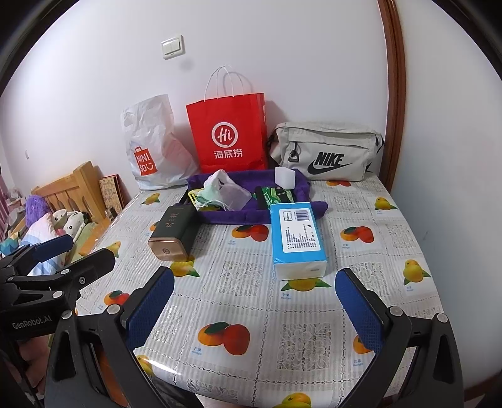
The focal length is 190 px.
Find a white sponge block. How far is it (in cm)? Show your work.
Location: (285, 176)
Edge pixels: (284, 189), (285, 167)
Size in pixels = √((285 - 284)² + (189 - 167)²) = 22 px
Physical size ≈ 5.7 cm
Depth = focal length · physical size / size in pixels = 190 · 5.7 / 22 = 49.2 cm
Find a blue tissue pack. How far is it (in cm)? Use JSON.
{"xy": [298, 252], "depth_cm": 30.6}
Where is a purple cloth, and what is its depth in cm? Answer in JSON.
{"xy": [250, 179], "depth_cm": 60.7}
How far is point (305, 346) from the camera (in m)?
0.228
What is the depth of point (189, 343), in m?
0.244
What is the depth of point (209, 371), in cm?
20.7
